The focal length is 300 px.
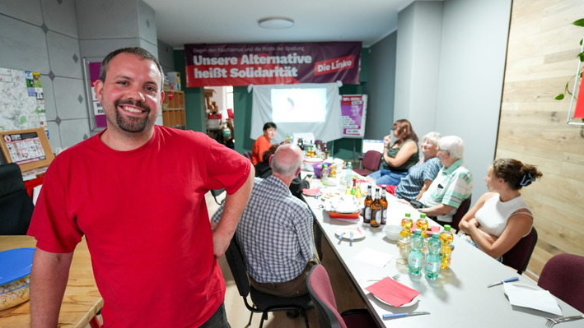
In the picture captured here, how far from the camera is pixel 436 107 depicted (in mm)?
4377

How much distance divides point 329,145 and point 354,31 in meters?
2.67

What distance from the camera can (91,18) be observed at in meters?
3.69

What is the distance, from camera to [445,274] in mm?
1473

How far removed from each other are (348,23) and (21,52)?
4.54 metres

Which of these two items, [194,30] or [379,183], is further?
[194,30]

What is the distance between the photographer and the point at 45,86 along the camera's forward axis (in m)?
3.12

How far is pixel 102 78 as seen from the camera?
3.13 ft

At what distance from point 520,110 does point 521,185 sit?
1.50 meters

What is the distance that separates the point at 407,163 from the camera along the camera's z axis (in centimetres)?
384

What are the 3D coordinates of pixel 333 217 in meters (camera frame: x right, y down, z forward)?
(0.30, 0.40, 2.22)

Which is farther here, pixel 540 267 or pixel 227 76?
pixel 227 76

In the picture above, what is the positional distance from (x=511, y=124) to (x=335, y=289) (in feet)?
7.75

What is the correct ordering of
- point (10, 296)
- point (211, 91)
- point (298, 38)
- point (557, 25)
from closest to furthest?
point (10, 296) → point (557, 25) → point (298, 38) → point (211, 91)

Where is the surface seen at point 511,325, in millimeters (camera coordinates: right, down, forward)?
(817, 604, 1137)

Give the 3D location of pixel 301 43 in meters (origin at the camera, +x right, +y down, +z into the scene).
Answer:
(0.21, -2.65, 6.60)

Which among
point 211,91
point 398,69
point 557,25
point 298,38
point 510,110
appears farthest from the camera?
point 211,91

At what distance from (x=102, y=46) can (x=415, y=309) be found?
172 inches

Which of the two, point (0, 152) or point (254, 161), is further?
point (254, 161)

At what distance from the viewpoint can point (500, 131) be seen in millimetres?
3188

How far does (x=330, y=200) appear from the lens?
2414mm

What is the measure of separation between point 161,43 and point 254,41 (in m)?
1.94

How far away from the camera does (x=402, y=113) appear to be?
4.58 m
